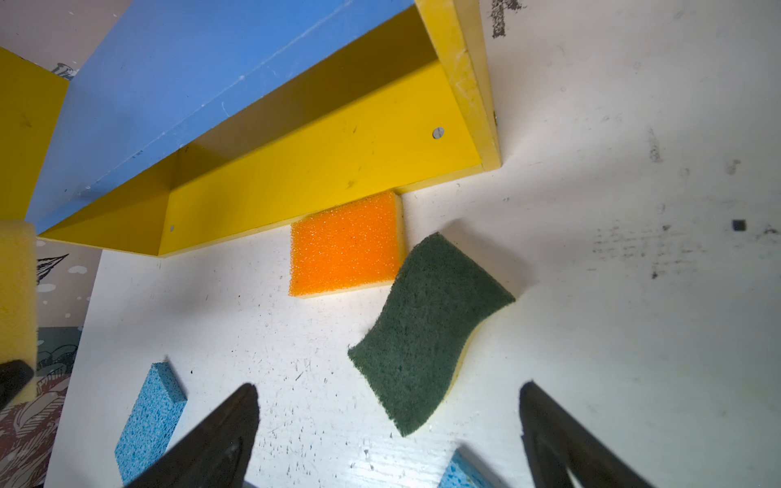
How far ahead of the fingertips, along the gripper's axis, is the green sponge at x=426, y=329?
=> 7.6 centimeters
Tell me which way, left or right, the TCP should go for the green sponge at x=426, y=329.
=> right
